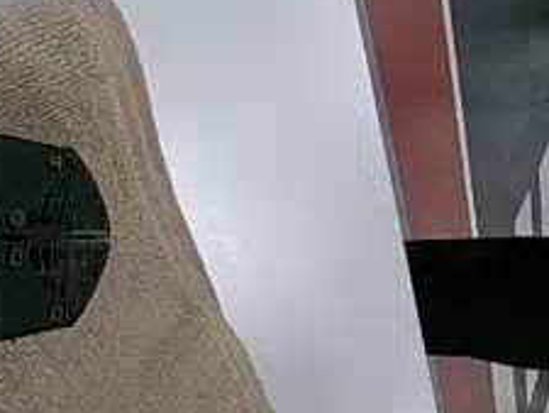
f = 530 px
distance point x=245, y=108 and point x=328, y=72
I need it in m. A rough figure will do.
0.10
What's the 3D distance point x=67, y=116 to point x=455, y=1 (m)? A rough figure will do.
3.12
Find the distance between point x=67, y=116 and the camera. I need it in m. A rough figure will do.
0.20
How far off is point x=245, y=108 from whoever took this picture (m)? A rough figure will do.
0.33
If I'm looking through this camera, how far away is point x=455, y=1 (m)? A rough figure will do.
2.92
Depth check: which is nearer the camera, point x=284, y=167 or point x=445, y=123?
point x=284, y=167
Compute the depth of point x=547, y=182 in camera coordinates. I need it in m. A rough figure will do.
5.15
